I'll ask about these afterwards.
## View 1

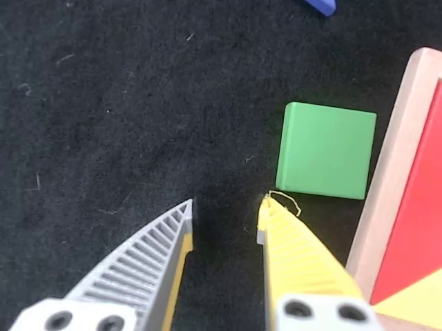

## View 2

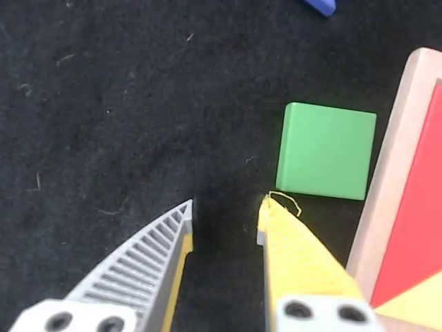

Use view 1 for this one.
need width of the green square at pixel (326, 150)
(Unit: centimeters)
Around 3.5 cm

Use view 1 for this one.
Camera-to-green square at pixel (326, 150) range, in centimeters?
Around 12.2 cm

